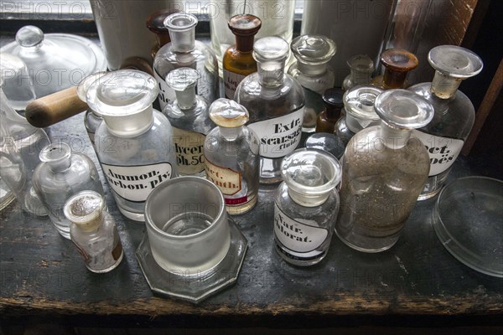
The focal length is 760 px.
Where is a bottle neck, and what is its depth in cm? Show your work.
Pixel: (444, 85)
Edges: (432, 82), (457, 89)
Span in the image = sqrt((457 - 432)**2 + (89 - 82)**2) = 26 px
True span ~ 2.8 cm
Depth = focal length * true span / span in the image = 760 * 2.8 / 26 = 81.8 cm
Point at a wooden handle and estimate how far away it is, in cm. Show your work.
Pixel: (54, 108)
Edges: (26, 117), (80, 100)
Span in the image = sqrt((80 - 26)**2 + (117 - 100)**2) = 57 px
True span ~ 6.5 cm
Depth = focal length * true span / span in the image = 760 * 6.5 / 57 = 86.7 cm
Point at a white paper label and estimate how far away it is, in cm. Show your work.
Pixel: (136, 179)
Edges: (108, 182), (170, 176)
Span in the image = sqrt((170 - 108)**2 + (182 - 176)**2) = 62 px
True span ~ 6.9 cm
Depth = focal length * true span / span in the image = 760 * 6.9 / 62 = 84.6 cm
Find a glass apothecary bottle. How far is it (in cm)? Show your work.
Pixel: (384, 173)
Edges: (360, 250), (409, 91)
Span in the image = sqrt((409 - 360)**2 + (250 - 91)**2) = 166 px
True span ~ 17.7 cm
Depth = focal length * true span / span in the image = 760 * 17.7 / 166 = 81.0 cm
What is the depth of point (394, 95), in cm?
76.4
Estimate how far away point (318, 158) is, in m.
0.80
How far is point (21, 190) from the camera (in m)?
0.91
